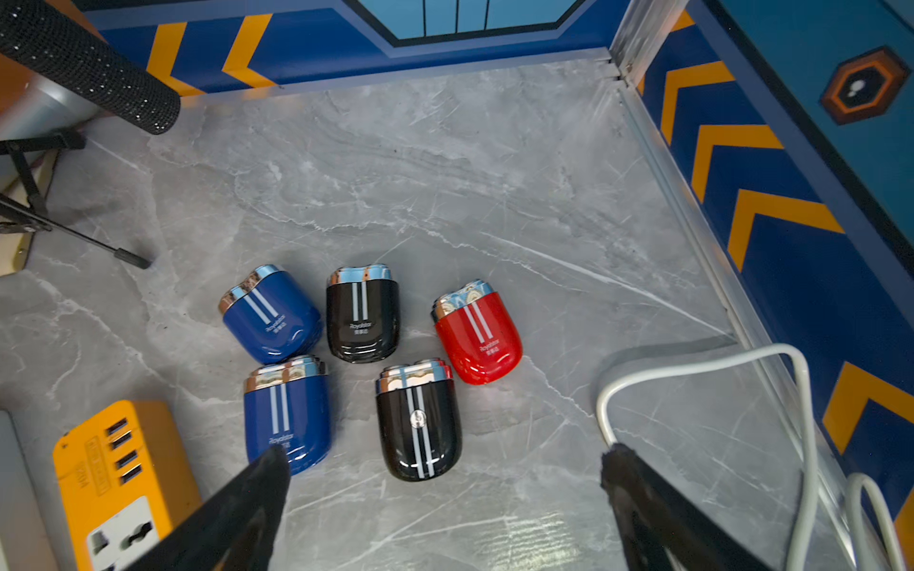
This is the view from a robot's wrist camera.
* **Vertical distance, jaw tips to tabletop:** 0.155 m
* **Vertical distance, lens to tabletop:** 0.262 m
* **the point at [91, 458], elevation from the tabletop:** 0.031 m
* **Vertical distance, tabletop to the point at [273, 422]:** 0.033 m
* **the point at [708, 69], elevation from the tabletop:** 0.034 m
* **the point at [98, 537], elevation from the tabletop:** 0.031 m
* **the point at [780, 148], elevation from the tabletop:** 0.046 m
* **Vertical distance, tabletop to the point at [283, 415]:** 0.033 m
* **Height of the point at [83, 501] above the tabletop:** 0.031 m
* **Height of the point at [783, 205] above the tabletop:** 0.025 m
